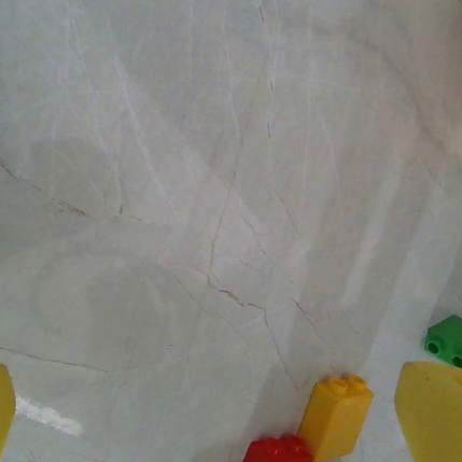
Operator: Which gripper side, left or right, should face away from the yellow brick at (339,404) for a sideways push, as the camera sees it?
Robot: left
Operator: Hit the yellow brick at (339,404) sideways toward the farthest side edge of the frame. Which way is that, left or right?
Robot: left
